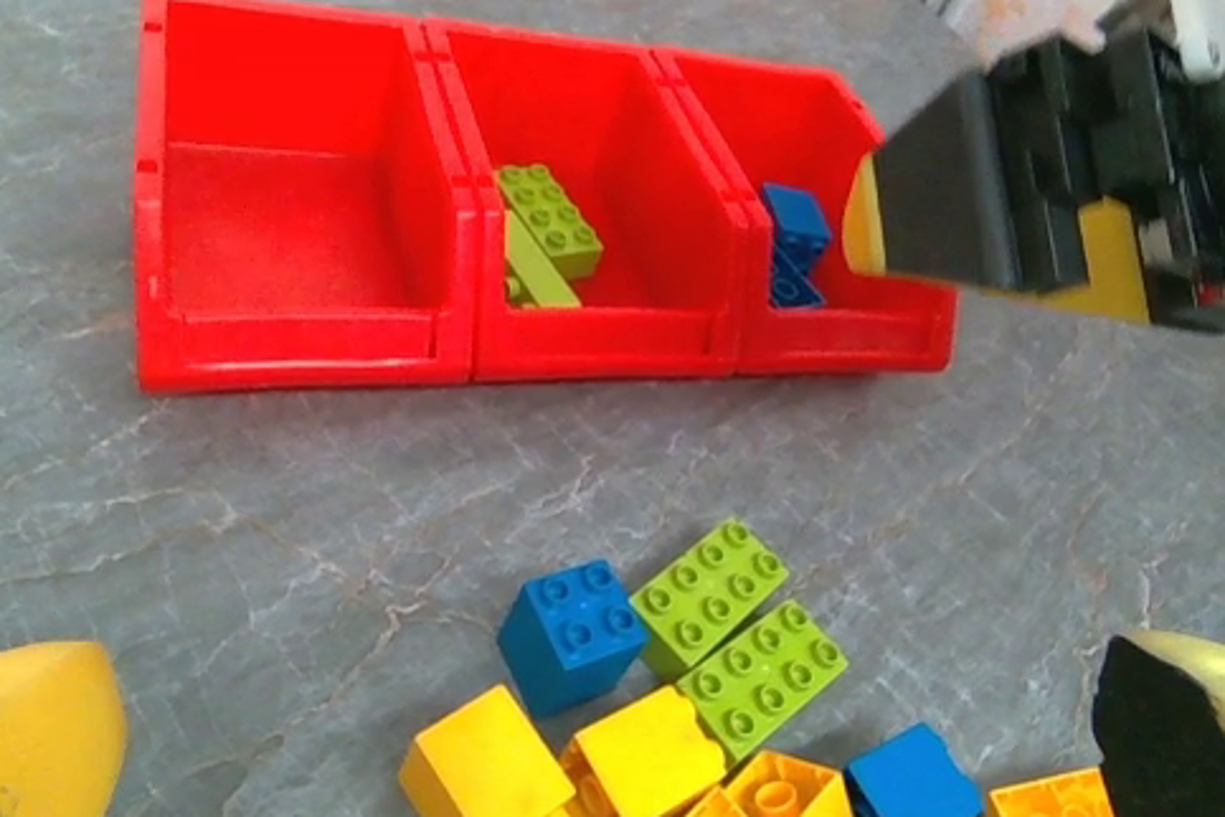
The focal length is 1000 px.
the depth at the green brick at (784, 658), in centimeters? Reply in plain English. Relative to the camera, the green brick at (784, 658) sits at a depth of 35 cm.
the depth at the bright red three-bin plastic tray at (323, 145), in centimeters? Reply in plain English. Relative to the camera, the bright red three-bin plastic tray at (323, 145) sits at a depth of 49 cm.
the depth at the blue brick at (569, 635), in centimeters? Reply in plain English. Relative to the camera, the blue brick at (569, 635) sits at a depth of 31 cm.
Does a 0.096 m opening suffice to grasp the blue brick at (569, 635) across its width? yes
